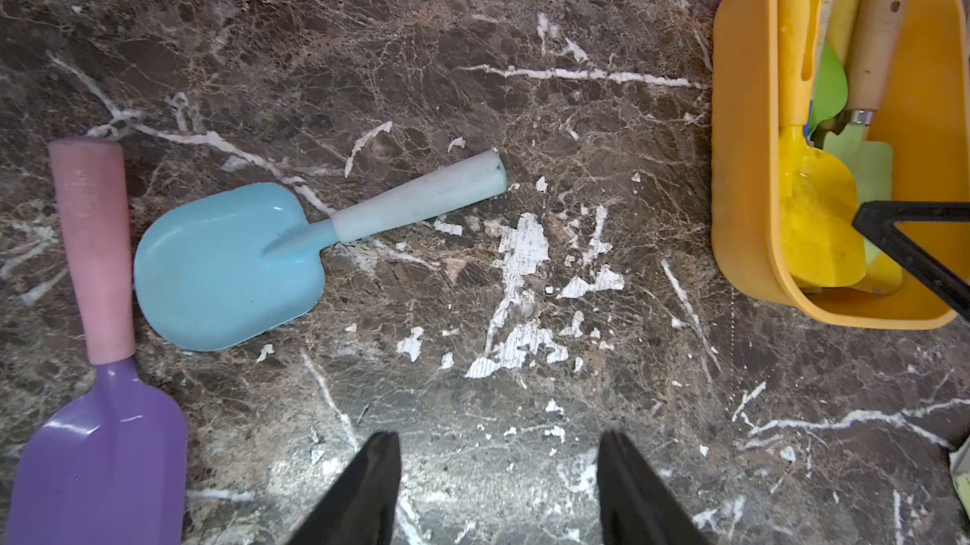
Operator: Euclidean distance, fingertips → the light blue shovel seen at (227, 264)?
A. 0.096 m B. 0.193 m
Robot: B. 0.193 m
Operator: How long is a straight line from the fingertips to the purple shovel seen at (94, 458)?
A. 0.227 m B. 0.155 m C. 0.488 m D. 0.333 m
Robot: A. 0.227 m
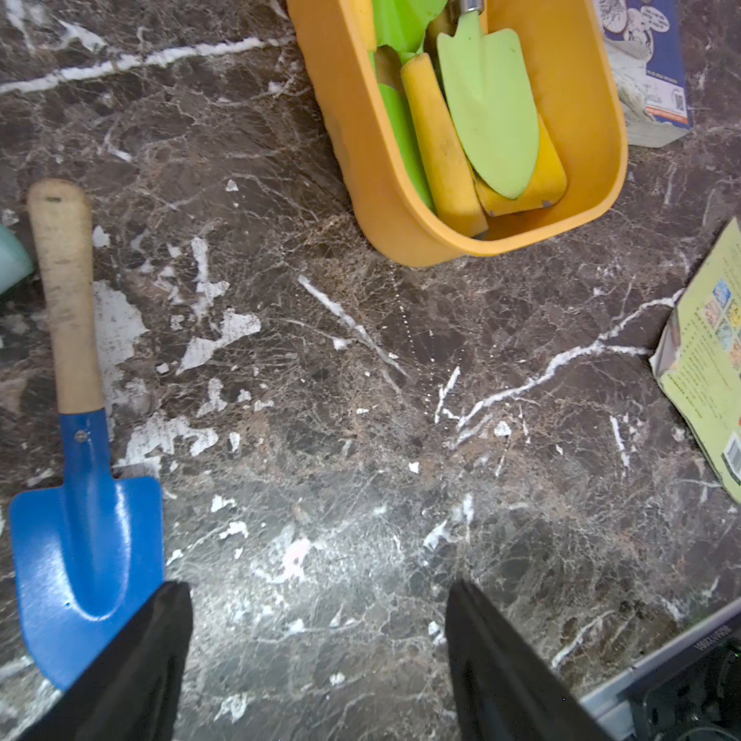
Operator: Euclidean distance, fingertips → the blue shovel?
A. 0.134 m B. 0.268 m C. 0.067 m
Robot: A. 0.134 m
